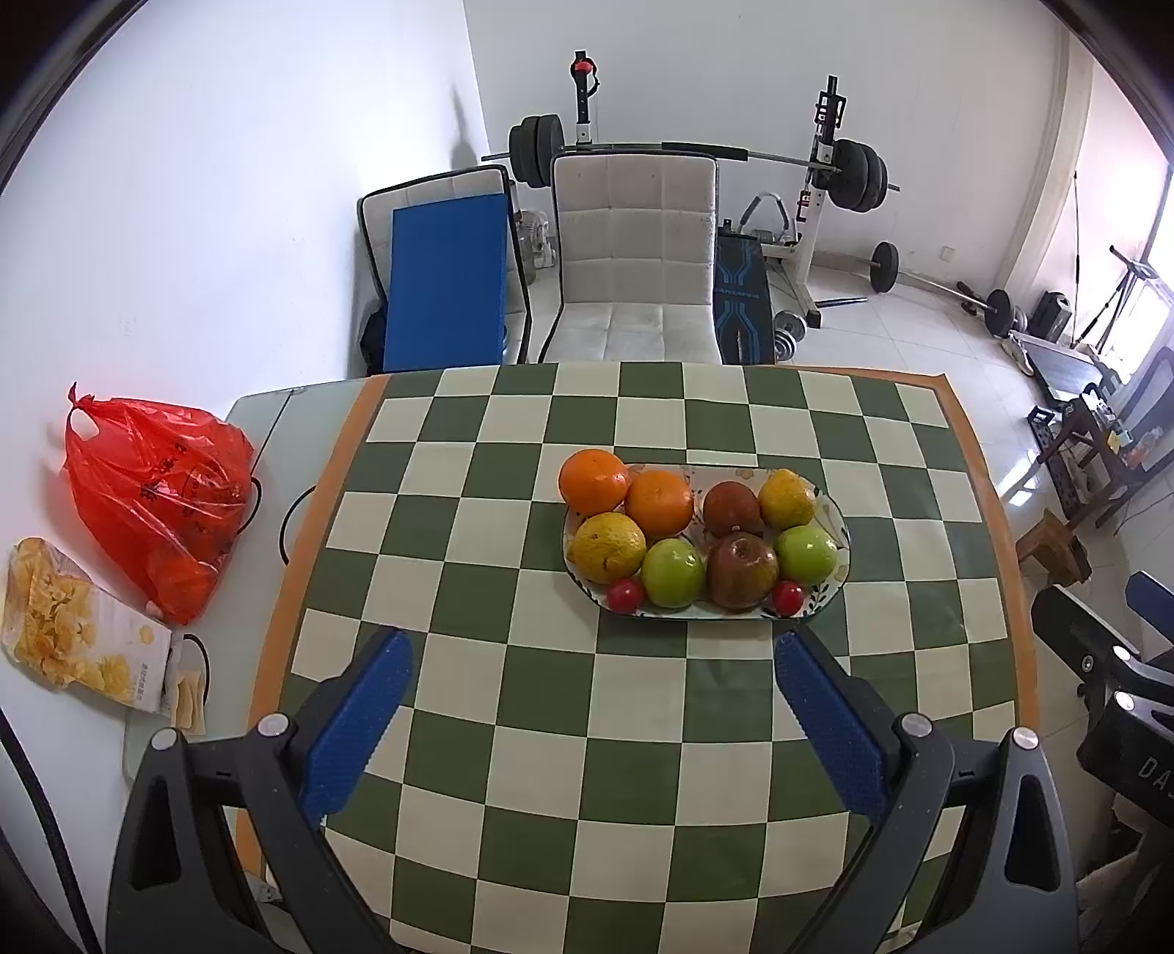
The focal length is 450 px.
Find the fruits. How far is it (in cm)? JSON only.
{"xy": [742, 571], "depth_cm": 33.9}
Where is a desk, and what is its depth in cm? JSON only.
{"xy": [253, 418], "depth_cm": 57.9}
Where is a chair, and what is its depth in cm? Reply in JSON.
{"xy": [634, 243], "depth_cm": 97.8}
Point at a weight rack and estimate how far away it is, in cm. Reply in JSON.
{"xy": [825, 147], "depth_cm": 120.6}
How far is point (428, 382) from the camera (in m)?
0.566
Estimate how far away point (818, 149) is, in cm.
122.4
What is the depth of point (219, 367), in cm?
56.3
